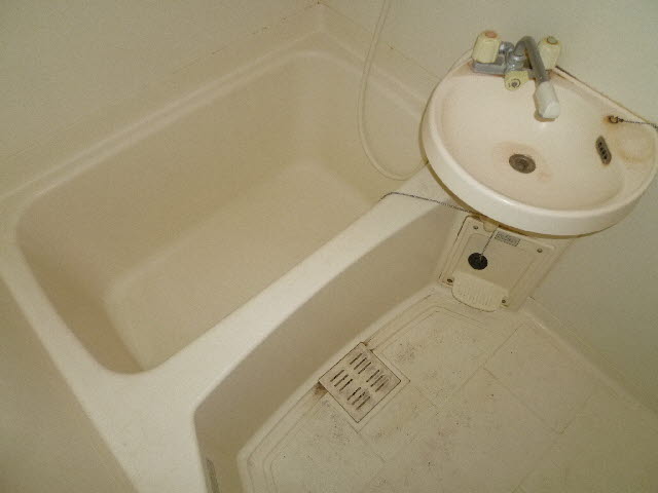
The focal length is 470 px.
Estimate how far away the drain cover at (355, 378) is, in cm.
130.6
